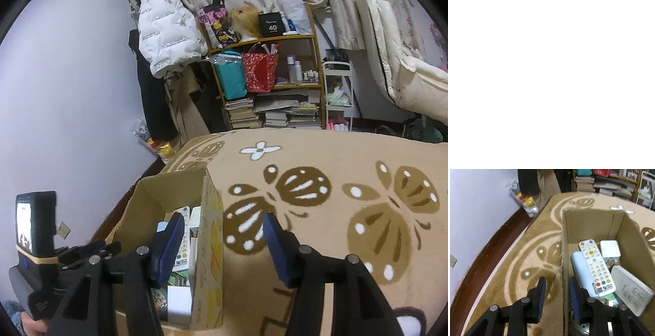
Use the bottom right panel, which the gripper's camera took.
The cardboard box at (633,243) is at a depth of 168 millimeters.
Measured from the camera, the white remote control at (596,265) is 215 millimeters away.
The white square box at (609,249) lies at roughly 222 millimeters from the camera.
